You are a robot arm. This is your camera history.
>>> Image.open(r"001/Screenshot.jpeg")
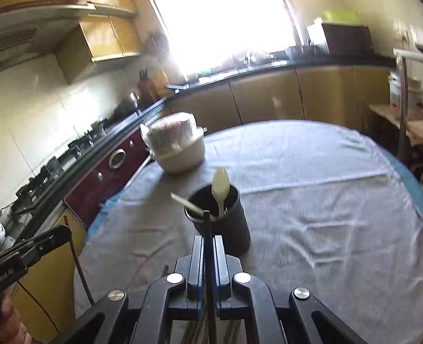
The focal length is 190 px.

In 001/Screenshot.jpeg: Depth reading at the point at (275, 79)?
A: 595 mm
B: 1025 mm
B
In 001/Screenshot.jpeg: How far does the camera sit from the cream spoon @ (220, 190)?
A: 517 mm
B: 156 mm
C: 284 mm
C
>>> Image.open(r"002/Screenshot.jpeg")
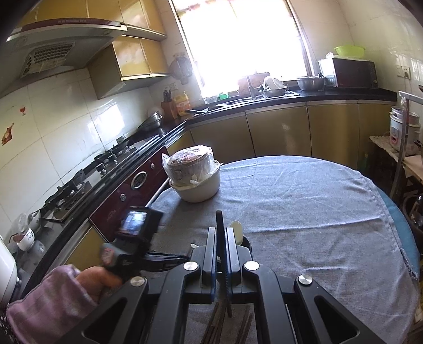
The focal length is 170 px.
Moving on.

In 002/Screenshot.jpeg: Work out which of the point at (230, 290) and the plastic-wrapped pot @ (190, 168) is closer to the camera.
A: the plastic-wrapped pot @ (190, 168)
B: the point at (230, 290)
B
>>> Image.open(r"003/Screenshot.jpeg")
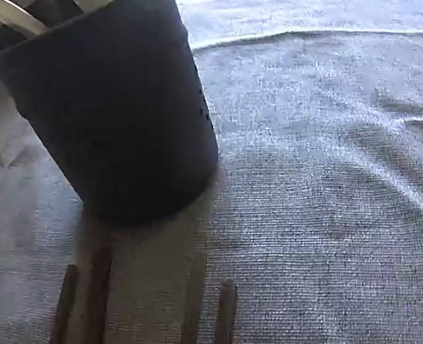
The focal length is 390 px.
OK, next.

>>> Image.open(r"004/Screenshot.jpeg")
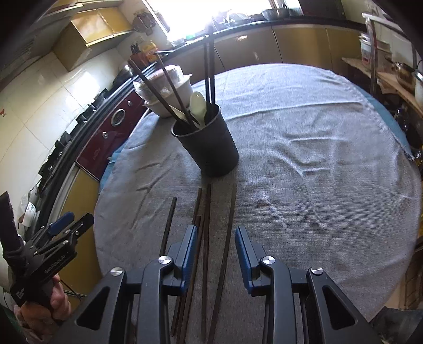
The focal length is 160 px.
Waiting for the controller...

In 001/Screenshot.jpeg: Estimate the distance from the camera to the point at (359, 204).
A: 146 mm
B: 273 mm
B
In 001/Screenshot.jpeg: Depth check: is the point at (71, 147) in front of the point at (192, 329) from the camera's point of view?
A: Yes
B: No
B
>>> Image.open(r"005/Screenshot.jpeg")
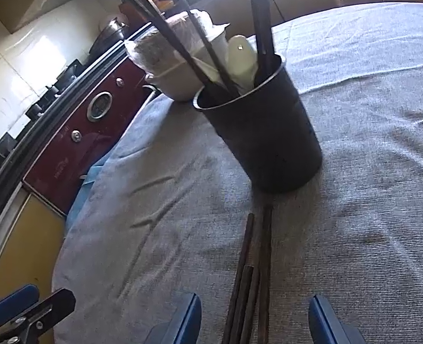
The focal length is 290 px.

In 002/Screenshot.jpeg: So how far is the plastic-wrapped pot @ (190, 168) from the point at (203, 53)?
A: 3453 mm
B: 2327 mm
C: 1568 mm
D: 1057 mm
C
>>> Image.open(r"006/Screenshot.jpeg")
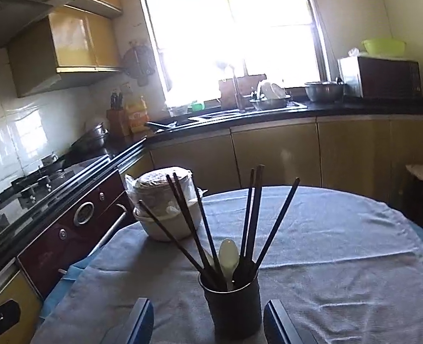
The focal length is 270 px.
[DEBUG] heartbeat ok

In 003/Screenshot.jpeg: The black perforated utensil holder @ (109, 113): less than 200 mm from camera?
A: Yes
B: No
A
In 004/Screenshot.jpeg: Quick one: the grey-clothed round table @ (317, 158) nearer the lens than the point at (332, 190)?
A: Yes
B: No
B
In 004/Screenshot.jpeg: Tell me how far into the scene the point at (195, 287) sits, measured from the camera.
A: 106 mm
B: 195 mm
B
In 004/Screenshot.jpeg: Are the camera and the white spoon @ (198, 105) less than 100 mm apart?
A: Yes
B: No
B
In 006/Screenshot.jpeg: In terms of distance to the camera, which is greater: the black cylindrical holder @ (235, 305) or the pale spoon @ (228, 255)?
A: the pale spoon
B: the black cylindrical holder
A
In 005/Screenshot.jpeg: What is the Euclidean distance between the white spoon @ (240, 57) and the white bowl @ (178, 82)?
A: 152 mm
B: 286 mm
B
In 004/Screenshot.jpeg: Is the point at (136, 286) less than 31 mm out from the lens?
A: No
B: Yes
A
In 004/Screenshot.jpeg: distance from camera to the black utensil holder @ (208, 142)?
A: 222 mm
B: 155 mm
A
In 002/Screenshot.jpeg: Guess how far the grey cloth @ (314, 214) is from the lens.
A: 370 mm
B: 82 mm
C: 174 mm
A
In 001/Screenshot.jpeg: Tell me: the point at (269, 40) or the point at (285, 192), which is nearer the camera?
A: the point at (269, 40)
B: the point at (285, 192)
B
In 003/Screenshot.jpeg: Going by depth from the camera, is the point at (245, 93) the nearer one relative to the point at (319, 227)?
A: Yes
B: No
B
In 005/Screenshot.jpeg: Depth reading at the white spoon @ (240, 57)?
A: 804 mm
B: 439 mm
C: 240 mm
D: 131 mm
C
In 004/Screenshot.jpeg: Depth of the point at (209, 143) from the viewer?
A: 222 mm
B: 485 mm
A
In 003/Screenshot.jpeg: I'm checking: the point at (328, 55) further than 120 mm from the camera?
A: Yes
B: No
A
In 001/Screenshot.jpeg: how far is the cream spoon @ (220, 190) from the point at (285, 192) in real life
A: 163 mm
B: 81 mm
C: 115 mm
A
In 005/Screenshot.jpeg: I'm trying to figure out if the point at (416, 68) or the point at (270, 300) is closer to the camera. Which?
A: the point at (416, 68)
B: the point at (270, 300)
B
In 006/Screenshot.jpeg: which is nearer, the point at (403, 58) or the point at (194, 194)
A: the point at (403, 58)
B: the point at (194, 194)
B
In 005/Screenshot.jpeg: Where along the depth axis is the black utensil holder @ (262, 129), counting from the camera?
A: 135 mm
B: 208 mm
B
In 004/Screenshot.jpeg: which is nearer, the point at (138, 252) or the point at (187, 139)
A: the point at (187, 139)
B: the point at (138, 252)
A
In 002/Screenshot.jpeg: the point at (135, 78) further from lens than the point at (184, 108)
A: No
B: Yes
A
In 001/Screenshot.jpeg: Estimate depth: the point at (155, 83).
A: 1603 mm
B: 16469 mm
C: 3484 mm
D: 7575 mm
A
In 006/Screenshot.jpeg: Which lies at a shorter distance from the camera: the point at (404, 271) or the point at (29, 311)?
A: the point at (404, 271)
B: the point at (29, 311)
A
